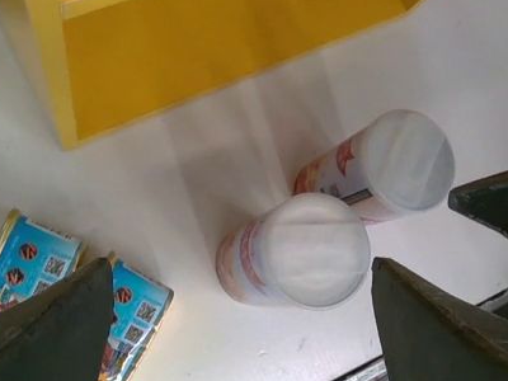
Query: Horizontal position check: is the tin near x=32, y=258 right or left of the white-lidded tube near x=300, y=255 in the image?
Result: left
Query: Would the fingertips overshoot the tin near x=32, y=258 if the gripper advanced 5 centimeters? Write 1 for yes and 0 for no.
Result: 0
